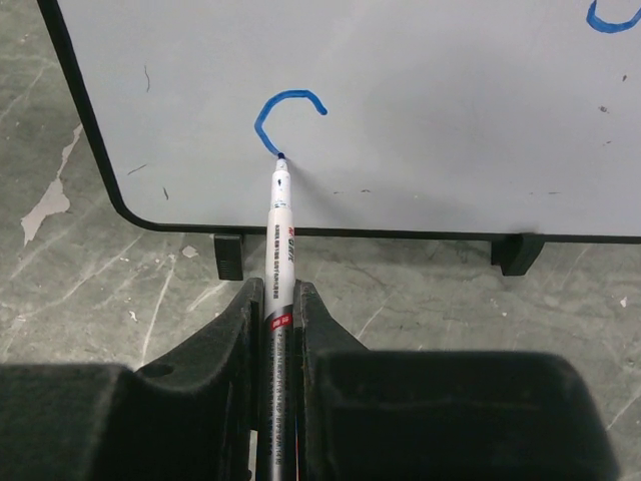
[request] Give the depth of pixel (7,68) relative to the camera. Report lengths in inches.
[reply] 9.1 in or so.
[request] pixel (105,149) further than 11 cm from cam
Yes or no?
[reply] yes
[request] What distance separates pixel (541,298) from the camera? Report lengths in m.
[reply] Roughly 0.269 m.
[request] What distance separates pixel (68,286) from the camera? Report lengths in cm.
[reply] 23.2 cm, roughly.
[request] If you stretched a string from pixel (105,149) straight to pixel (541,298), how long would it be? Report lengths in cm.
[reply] About 25.3 cm, straight-line.
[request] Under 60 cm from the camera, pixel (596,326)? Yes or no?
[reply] yes
